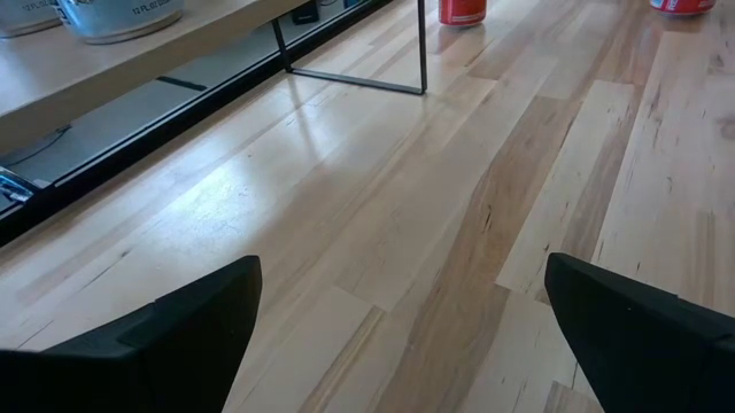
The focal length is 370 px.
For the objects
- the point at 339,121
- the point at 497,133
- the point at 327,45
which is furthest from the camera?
the point at 327,45

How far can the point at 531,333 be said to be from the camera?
197mm

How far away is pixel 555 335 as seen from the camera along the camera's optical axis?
0.195 meters

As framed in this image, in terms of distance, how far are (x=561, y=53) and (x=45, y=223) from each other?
0.555 metres

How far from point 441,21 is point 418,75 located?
153mm

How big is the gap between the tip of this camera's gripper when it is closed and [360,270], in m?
0.137

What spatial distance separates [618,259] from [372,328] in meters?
0.153

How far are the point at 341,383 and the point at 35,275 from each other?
0.848ft

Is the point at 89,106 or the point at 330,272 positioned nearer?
the point at 89,106

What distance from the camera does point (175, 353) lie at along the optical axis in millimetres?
67

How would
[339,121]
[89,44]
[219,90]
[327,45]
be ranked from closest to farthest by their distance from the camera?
[89,44] → [339,121] → [219,90] → [327,45]

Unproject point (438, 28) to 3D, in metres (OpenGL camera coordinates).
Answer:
(0.099, 0.263, -0.535)

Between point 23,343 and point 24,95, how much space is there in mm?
183

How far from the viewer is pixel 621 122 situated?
0.319 m

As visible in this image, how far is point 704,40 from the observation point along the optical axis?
1.316ft

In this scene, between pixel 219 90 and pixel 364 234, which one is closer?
pixel 364 234

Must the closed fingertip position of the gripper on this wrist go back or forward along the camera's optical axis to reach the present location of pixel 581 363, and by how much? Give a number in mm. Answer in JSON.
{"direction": "back", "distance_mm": 18}

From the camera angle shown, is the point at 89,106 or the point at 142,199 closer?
the point at 89,106

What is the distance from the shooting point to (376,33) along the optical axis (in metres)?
0.557

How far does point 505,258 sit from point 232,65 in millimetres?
428

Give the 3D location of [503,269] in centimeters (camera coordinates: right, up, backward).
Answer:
(8.2, -3.7, -22.9)

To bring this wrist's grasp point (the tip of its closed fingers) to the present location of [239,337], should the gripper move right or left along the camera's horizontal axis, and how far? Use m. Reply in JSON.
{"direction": "left", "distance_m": 0.042}

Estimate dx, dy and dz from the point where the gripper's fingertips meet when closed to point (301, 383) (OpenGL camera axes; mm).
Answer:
(-46, -73, -85)

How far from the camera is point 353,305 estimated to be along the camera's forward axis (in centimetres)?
22.5

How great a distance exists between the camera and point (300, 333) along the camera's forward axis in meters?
0.216

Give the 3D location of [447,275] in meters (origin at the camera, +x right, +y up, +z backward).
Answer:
(0.048, -0.041, -0.231)

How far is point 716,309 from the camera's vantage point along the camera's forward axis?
0.193m
